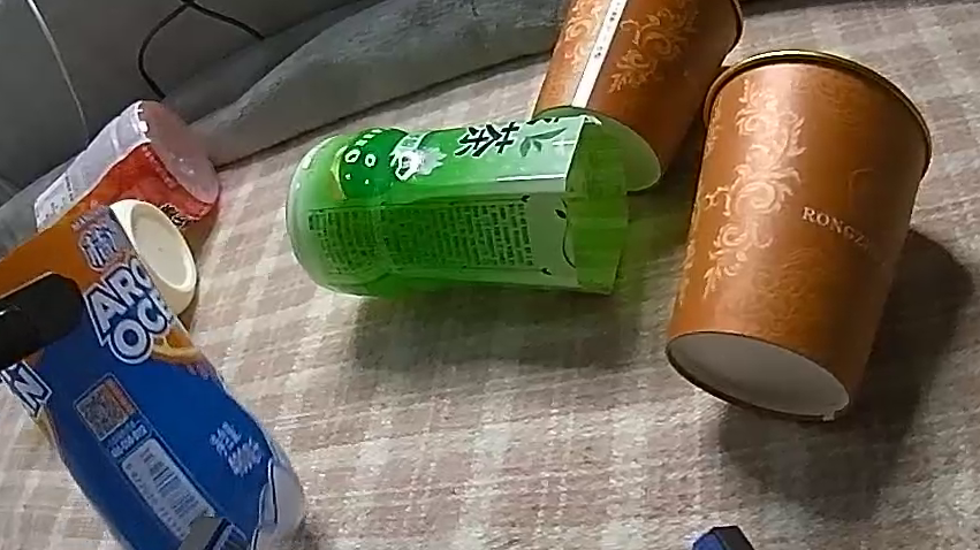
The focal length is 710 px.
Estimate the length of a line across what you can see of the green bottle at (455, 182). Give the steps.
Real size ≈ 5.3 cm
Opposite edges: (455, 129), (457, 282)
Apparent size = sqrt((457 - 455)^2 + (282 - 129)^2) = 153 px
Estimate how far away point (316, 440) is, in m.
0.273
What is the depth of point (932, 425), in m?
0.162
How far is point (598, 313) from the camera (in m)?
0.242
